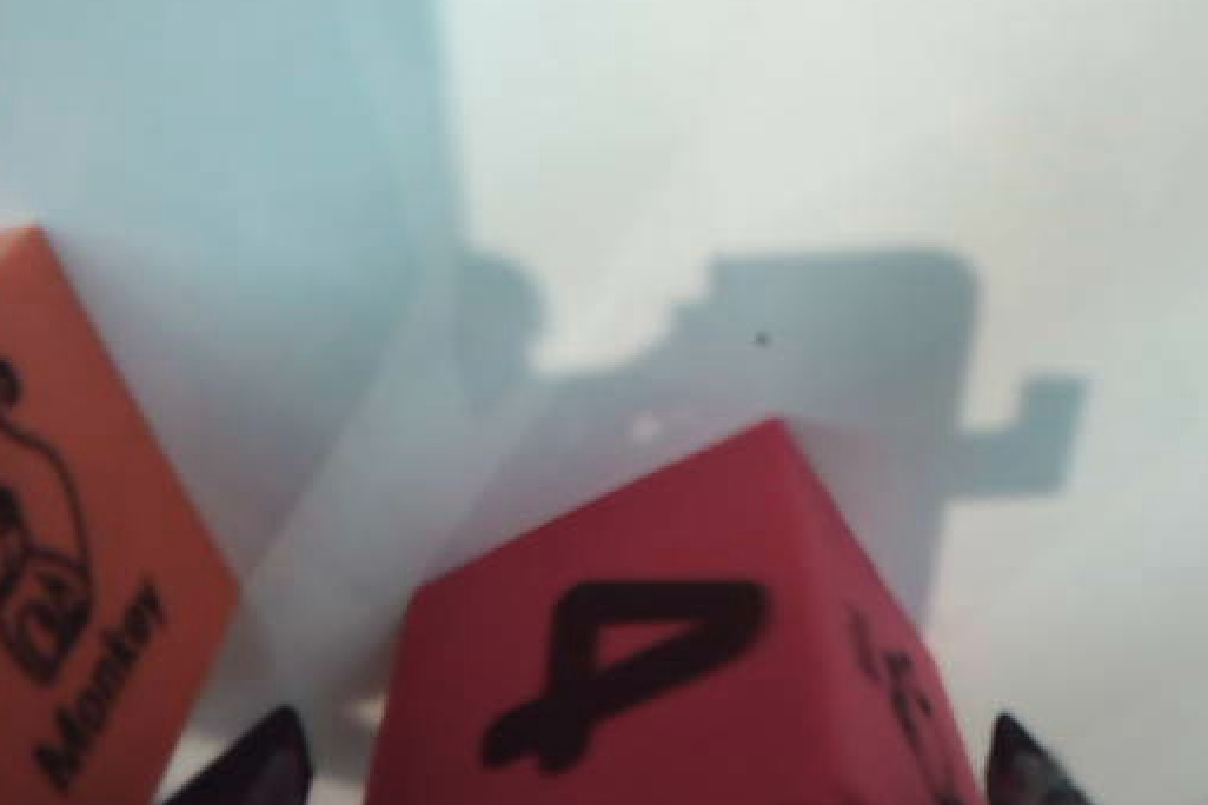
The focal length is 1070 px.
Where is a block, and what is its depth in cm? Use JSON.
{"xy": [676, 688], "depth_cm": 10.0}
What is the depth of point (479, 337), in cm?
12.0
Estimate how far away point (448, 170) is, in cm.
11.0
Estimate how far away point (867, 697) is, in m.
0.10
